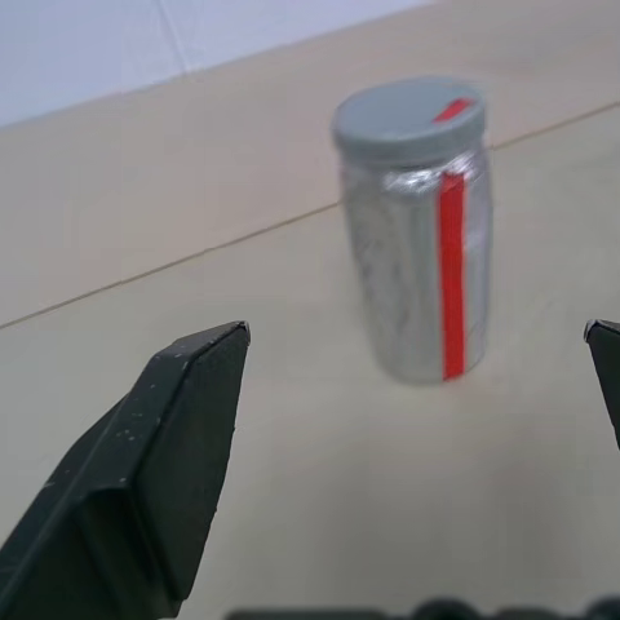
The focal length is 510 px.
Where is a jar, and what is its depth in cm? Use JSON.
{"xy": [415, 258], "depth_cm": 18.5}
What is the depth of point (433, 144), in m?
0.16
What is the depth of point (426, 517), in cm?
16.0
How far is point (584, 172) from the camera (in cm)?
31.7
